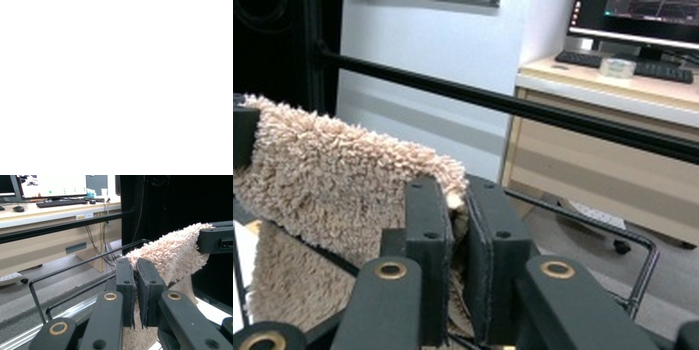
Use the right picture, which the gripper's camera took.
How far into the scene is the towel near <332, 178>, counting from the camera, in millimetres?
146mm

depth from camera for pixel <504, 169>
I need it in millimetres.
1492mm

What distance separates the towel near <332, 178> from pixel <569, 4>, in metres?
1.60m

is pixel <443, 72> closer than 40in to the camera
no

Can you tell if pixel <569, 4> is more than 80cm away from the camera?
yes

